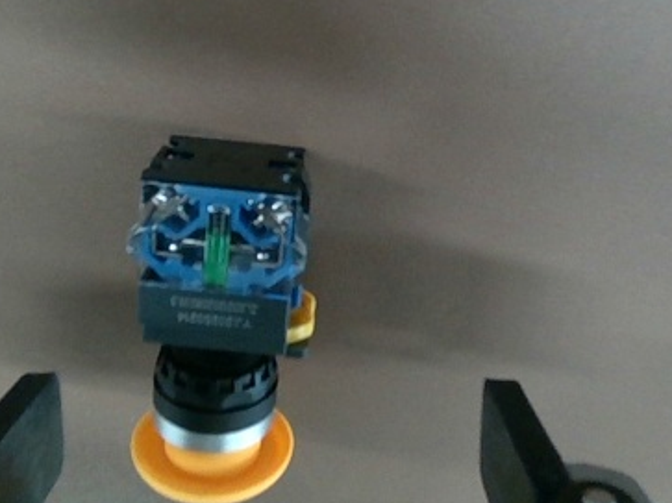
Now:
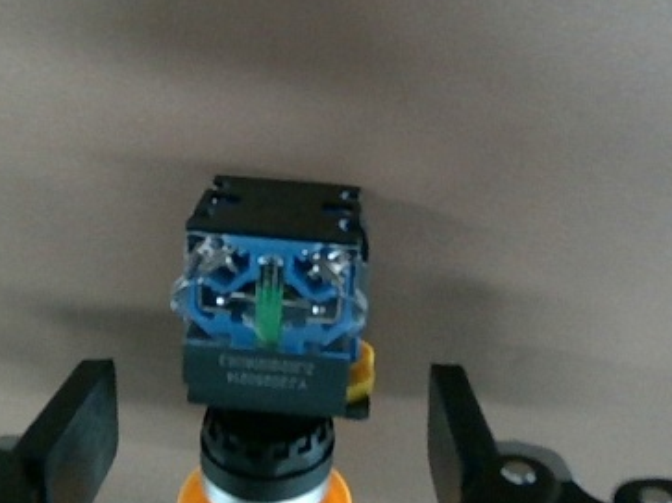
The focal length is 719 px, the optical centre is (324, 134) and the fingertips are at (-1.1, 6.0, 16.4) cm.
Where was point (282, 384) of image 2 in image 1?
[228, 323]
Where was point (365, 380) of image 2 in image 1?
[306, 323]
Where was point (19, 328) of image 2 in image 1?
out of view
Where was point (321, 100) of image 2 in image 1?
[271, 68]
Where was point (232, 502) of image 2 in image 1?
[182, 434]
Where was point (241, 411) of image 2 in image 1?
[191, 349]
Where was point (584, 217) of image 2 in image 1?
[509, 180]
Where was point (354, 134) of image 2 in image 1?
[302, 102]
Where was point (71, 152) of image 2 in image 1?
[40, 117]
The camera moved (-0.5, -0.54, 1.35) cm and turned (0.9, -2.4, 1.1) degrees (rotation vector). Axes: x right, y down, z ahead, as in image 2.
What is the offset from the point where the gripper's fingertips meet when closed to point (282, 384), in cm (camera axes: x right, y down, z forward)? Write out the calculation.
In image 1: (228, 323)
Lens distortion: small
With the camera's turn undone = (228, 323) rotated by (-0.9, 2.4, -1.1) degrees = (262, 336)
Disparity in y = 336 - 384 = -48 px
Pixels from centre = 336 - 134 = 202 px
Depth = (focal length * move down - pixels from centre * move ahead) / disparity = (719 * (-0.54) - 202 * 1.35) / (-48) = (-388.26 - 272.7) / (-48) = -660.96 / (-48) = 13.8 cm
Right of the camera = (x - centre x) * depth / focal length = (282 - 324) * 13.8 / 719 = -0.8 cm
Down from the camera = (y - centre y) * depth / focal length = (384 - 134) * 13.8 / 719 = 4.8 cm
From the fingertips = (right, down, depth) - fingertips = (-0.8, 4.8, 13.8) - (-1.1, 6.0, 16.4) = (0.3, -1.2, -2.6) cm
Between the fingers? maybe
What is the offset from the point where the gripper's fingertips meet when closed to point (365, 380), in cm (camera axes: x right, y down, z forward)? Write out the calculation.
In image 1: (306, 323)
Lens distortion: small
With the camera's turn undone = (306, 323) rotated by (-0.9, 2.4, -1.1) degrees = (340, 335)
Disparity in y = 335 - 380 = -45 px
Pixels from centre = 335 - 134 = 201 px
Depth = (focal length * move down - pixels from centre * move ahead) / disparity = (719 * (-0.54) - 201 * 1.35) / (-45) = (-388.26 - 271.35) / (-45) = -659.61 / (-45) = 14.7 cm
Right of the camera = (x - centre x) * depth / focal length = (365 - 324) * 14.7 / 719 = 0.8 cm
Down from the camera = (y - centre y) * depth / focal length = (380 - 134) * 14.7 / 719 = 5.0 cm
From the fingertips = (right, down, depth) - fingertips = (0.8, 5.0, 14.7) - (-1.1, 6.0, 16.4) = (1.9, -1.0, -1.7) cm
Between the fingers? maybe
